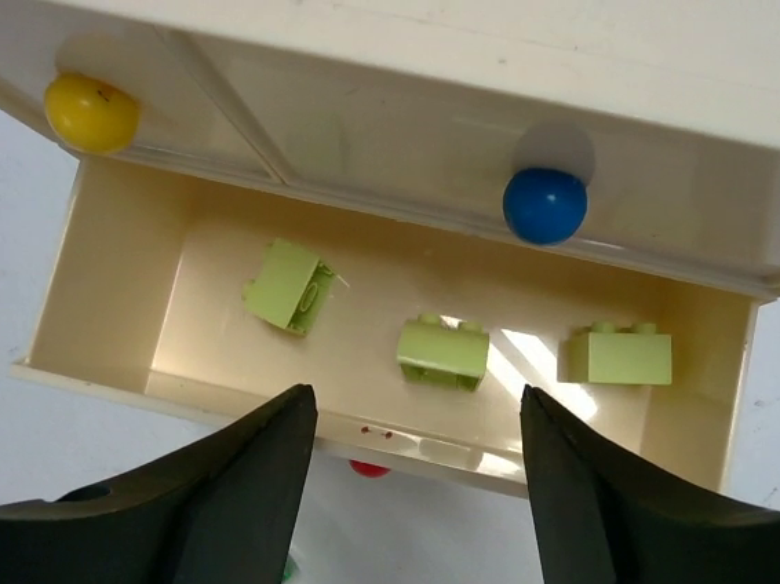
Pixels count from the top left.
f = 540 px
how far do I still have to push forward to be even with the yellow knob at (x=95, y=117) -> Approximately 3.6 cm.
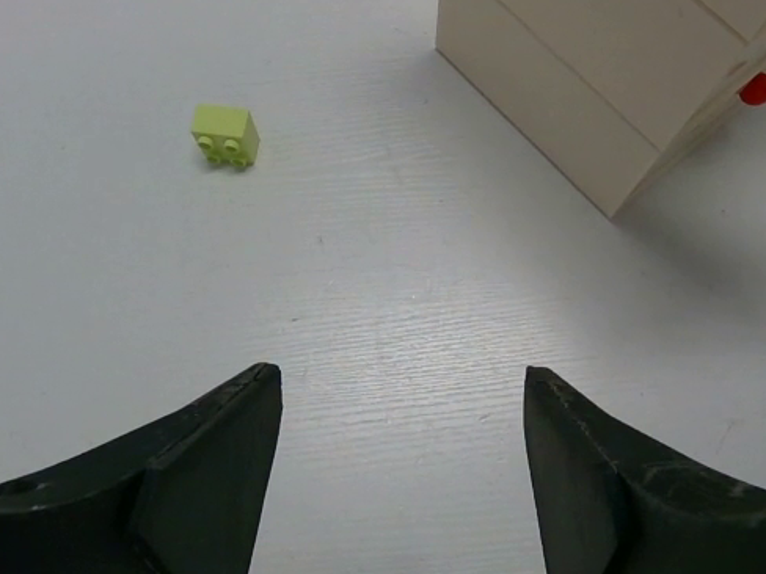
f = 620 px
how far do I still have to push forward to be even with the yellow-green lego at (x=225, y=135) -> Approximately 22.6 cm.
